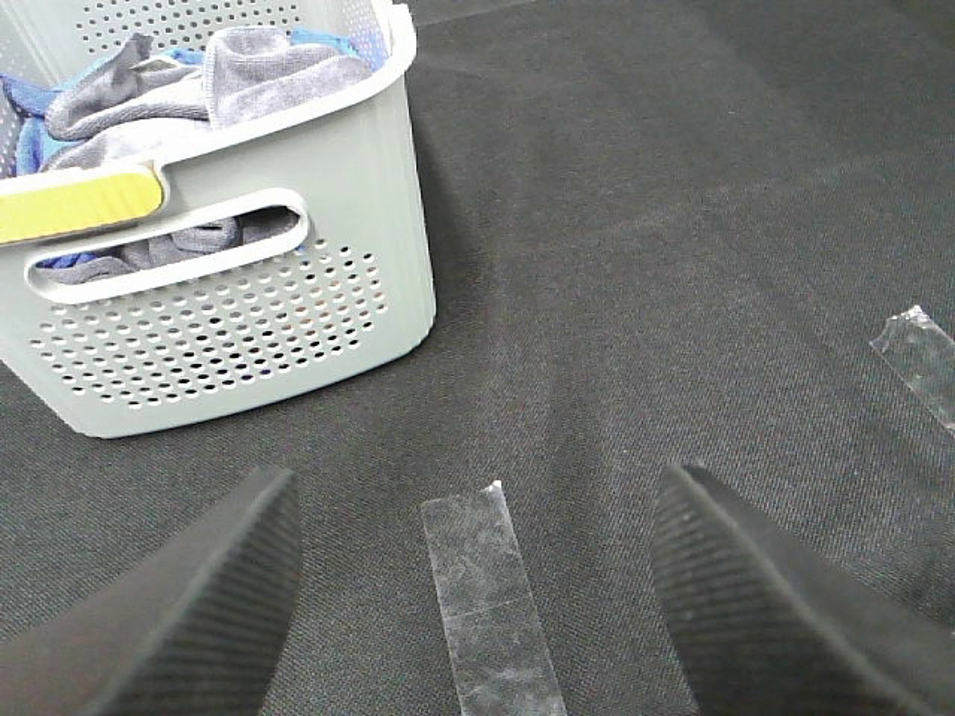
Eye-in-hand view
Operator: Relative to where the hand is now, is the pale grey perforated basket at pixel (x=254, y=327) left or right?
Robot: Left
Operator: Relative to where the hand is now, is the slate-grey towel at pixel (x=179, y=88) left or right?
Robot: Left
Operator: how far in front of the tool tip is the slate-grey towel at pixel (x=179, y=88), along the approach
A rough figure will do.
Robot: 39cm
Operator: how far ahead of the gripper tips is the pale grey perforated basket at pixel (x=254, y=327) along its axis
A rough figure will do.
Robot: 26cm
